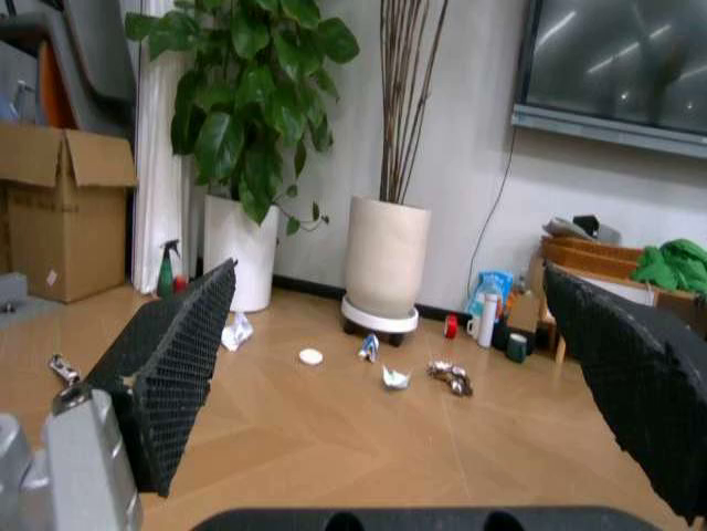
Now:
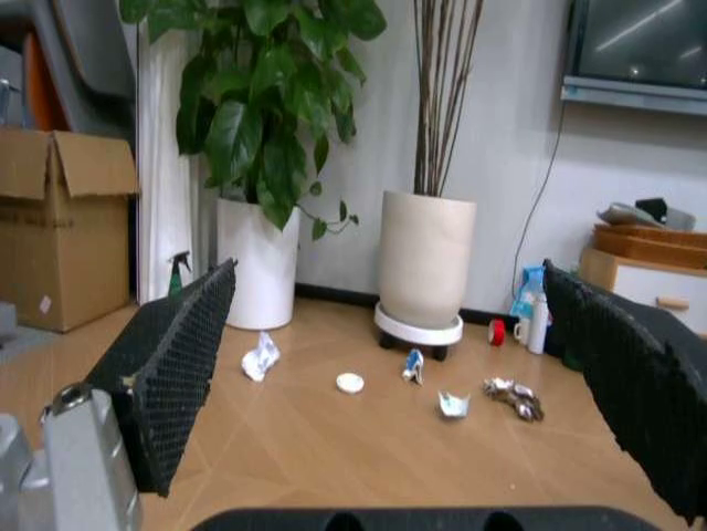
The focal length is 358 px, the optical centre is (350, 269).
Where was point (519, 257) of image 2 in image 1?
[475, 261]
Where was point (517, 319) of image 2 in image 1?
[470, 316]
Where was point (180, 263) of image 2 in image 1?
[171, 250]
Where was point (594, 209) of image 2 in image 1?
[541, 222]
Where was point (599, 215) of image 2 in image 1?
[544, 227]
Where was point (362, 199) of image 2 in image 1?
[336, 202]
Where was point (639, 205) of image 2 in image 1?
[575, 220]
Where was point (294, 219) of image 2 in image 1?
[273, 217]
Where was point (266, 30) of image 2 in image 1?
[250, 53]
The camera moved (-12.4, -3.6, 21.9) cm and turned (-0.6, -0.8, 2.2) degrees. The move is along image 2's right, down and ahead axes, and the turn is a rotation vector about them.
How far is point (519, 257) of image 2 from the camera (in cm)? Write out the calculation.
Match in image 1: (475, 261)
Lens distortion: small
With the camera's turn undone = (475, 261) rotated by (0.6, 0.8, -2.2) degrees = (480, 252)
Shift in x = 480 - 519 = -39 px
Pixels from centre = 480 - 350 = 130 px
Depth = (focal length * move right - pixels from centre * move ahead) / shift = (358 * (-12.4) - 130 * 21.9) / (-39) = (-4439.2 - 2847) / (-39) = -7286.2 / (-39) = 186.8 cm
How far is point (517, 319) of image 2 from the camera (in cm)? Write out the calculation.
Match in image 1: (470, 316)
Lens distortion: small, but non-square pixels can throw off triangulation
Estimated depth ≈ 184.2 cm
